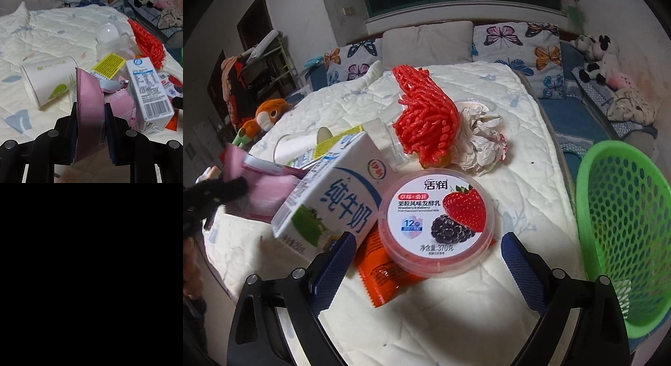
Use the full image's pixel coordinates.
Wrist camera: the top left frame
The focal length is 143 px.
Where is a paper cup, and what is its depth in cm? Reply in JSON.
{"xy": [48, 78], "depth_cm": 19.5}
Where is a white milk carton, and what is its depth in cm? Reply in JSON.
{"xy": [148, 94], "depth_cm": 17.0}
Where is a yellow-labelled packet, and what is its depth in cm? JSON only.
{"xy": [109, 66], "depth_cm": 22.8}
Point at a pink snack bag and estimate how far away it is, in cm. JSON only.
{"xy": [90, 98], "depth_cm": 11.2}
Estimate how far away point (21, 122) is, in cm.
19.4
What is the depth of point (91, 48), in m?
0.351
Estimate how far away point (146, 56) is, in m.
0.255
